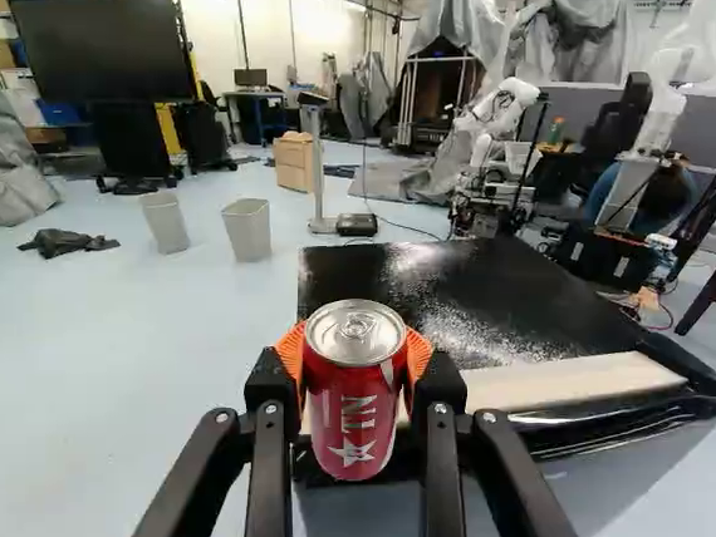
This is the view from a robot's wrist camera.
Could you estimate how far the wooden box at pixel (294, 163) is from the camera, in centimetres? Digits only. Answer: 359.0
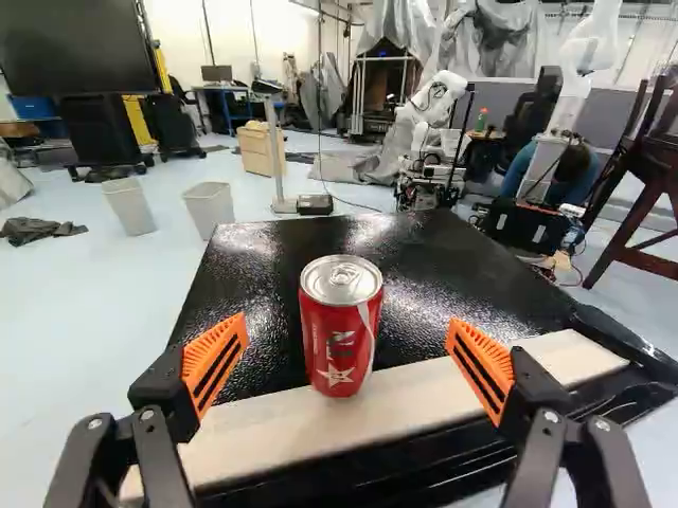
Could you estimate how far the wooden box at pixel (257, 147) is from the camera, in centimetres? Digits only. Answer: 324.2
